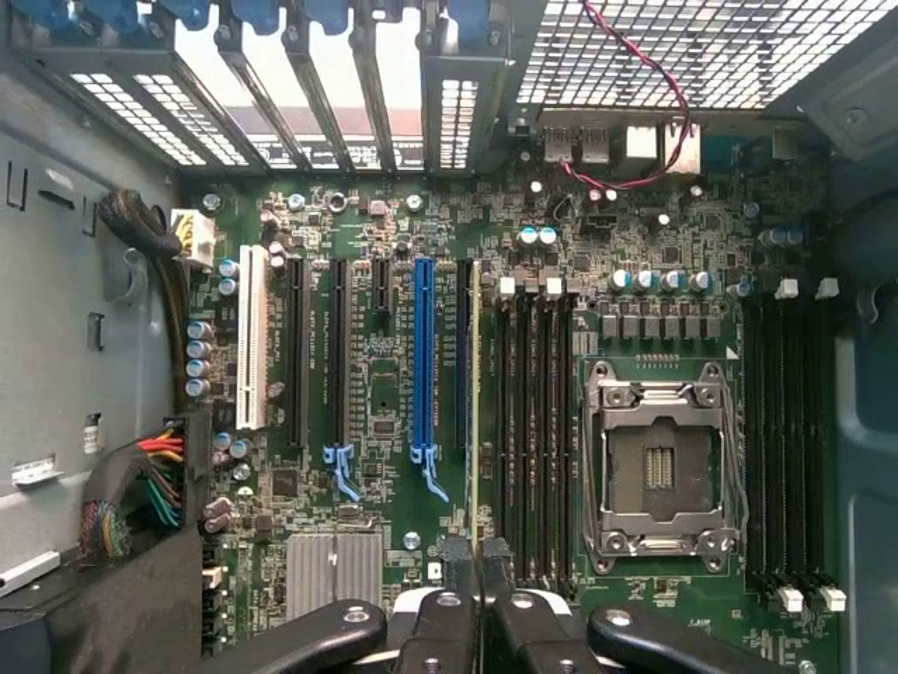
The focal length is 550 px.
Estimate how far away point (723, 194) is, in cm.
27.9
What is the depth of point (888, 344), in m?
0.250
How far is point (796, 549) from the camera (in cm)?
26.8
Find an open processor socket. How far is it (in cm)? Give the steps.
Location: (661, 472)
Endpoints: (661, 381), (661, 555)
Span in pixels = 555 − 381 = 174 px
Real span ≈ 8.4 cm
Distance from the camera = focal length × real span / span in pixels = 550 × 8.4 / 174 = 26.6 cm
